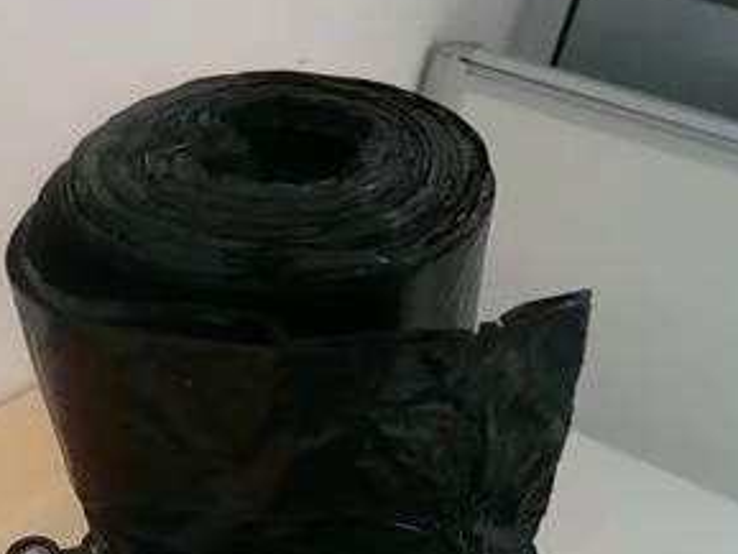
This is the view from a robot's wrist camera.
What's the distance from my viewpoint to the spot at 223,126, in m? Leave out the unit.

0.112

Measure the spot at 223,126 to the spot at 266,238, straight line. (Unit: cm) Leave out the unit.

2.3

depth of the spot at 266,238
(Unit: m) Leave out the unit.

0.093

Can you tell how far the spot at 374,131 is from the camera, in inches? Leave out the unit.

4.3

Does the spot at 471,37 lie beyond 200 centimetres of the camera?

no

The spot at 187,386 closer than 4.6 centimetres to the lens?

no

